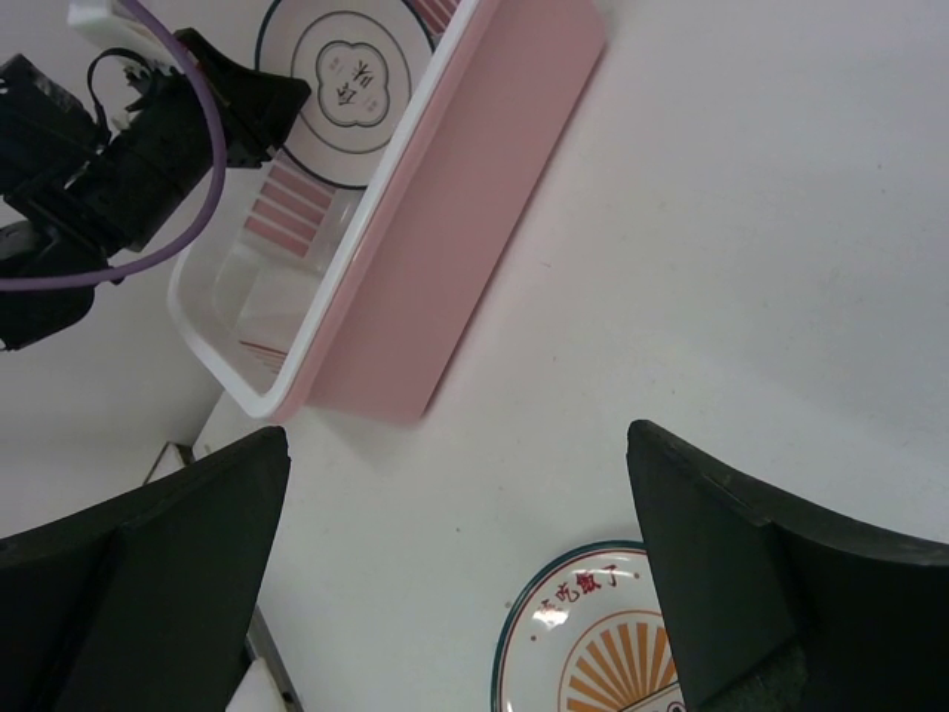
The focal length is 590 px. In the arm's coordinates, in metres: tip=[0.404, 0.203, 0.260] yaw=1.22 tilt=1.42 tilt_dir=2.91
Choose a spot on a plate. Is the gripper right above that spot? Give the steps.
Plate: at (584, 641)
Spot straight below the gripper: (741, 558)
Offset right in the picture ≈ -0.099 m
Offset up in the picture ≈ -0.035 m
Picture right, in the arm's axes = (cos(yaw), sin(yaw)) = (cos(1.22), sin(1.22)) = (0.344, 0.939)
Picture up, in the arm's axes = (-sin(yaw), cos(yaw)) = (-0.939, 0.344)
Move = offset right * picture right + offset up * picture up = -0.099 * (0.344, 0.939) + (-0.035) * (-0.939, 0.344) = (-0.001, -0.105) m
New position = tip + move = (0.404, 0.203) + (-0.001, -0.105) = (0.403, 0.098) m
Length of the move = sqrt((-0.001)^2 + (-0.105)^2) = 0.105 m
Lined up (within 0.02 m)? 0.105 >= 0.02, so no
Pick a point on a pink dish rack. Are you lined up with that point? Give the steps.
Pink dish rack: at (337, 304)
Spot straight below the gripper: (741, 558)
Offset right in the picture ≈ -0.177 m
Offset up in the picture ≈ 0.160 m
Picture right, in the arm's axes = (cos(yaw), sin(yaw)) = (cos(1.22), sin(1.22)) = (0.344, 0.939)
Picture up, in the arm's axes = (-sin(yaw), cos(yaw)) = (-0.939, 0.344)
Move = offset right * picture right + offset up * picture up = -0.177 * (0.344, 0.939) + 0.160 * (-0.939, 0.344) = (-0.211, -0.111) m
New position = tip + move = (0.404, 0.203) + (-0.211, -0.111) = (0.193, 0.092) m
Length of the move = sqrt((-0.211)^2 + (-0.111)^2) = 0.238 m
Lined up (within 0.02 m)? 0.238 >= 0.02, so no
